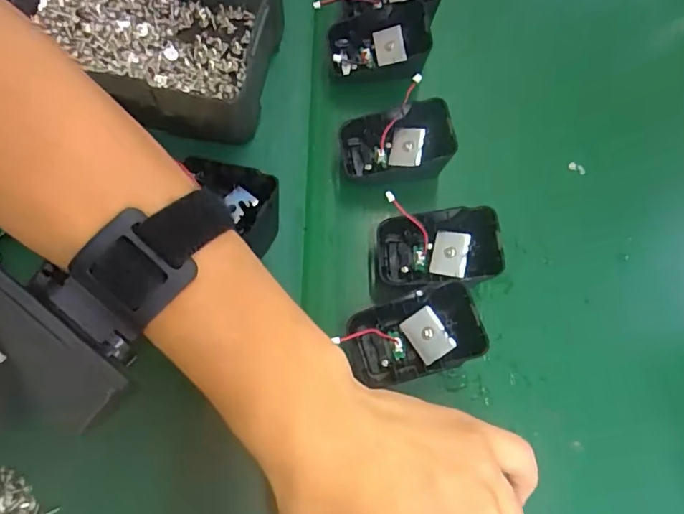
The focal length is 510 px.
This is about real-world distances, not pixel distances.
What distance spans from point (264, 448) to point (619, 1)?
34.55 inches

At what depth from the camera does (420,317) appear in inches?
11.20

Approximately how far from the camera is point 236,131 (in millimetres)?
313

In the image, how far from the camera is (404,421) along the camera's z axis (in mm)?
211

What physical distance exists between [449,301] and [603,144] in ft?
2.80

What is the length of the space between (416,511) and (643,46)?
922 millimetres

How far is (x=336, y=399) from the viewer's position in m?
0.20

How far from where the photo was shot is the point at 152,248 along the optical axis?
0.18 meters

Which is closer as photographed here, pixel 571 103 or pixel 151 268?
pixel 151 268

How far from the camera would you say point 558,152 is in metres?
0.99

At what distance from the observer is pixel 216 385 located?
0.644ft

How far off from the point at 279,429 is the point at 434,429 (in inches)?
2.54

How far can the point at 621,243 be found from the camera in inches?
40.61

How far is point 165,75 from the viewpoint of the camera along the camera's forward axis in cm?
32.6

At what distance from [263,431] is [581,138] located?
0.96 metres

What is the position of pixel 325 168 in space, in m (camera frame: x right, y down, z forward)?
(-0.011, -0.059, 0.340)

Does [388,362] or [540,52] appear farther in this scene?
[540,52]

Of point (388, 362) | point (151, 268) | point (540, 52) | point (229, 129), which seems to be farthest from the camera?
point (540, 52)

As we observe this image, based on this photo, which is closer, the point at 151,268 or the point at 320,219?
the point at 151,268

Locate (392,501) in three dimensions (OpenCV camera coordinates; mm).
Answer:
(18, 89, 185)

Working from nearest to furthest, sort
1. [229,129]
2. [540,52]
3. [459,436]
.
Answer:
[459,436] < [229,129] < [540,52]

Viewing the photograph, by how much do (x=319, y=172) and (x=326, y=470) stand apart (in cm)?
20.1

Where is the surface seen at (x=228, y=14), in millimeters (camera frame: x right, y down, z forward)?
(-81, -173, 362)
